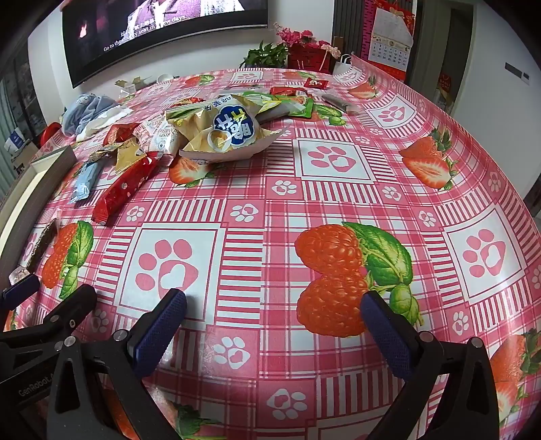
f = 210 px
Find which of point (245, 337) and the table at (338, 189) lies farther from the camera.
the table at (338, 189)
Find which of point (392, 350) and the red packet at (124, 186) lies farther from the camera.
the red packet at (124, 186)
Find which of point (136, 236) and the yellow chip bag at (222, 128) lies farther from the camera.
the yellow chip bag at (222, 128)
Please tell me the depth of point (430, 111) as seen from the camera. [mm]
171 mm
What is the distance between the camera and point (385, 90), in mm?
270 mm
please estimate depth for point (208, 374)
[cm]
8.7 cm
